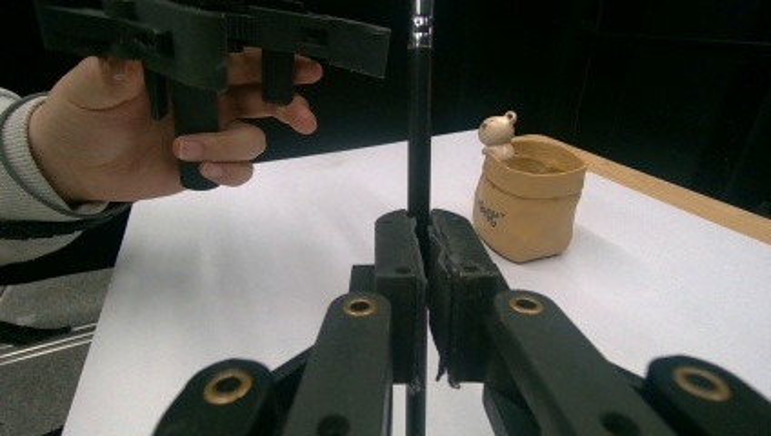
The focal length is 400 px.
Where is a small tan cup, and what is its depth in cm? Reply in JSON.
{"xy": [531, 186], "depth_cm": 27.8}
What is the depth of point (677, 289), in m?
0.281
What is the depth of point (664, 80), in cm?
125.2
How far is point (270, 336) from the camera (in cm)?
24.6
